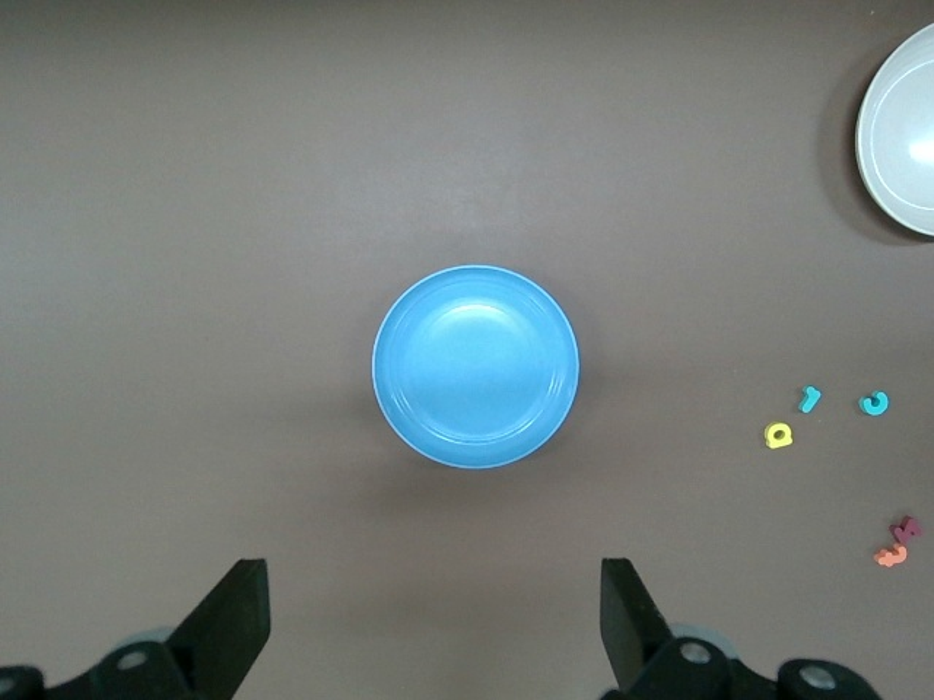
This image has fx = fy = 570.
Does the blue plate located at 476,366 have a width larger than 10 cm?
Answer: yes
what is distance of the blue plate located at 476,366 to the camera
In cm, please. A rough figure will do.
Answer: The camera is 56 cm from the blue plate located at 476,366.
